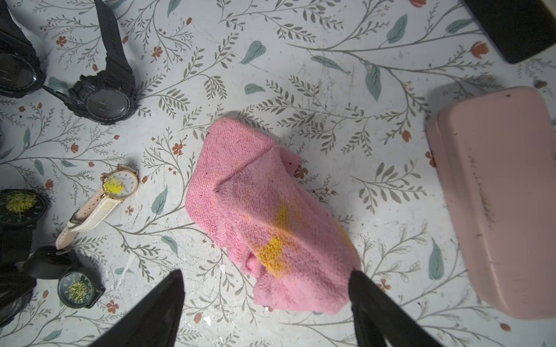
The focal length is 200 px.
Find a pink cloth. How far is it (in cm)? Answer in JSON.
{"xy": [264, 216], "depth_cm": 14.8}
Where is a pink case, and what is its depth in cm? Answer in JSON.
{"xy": [496, 204], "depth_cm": 15.2}
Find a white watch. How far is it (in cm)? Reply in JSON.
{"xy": [120, 183], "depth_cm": 21.2}
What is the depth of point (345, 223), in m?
0.194
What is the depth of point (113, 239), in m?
0.226
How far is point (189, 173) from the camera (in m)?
0.221
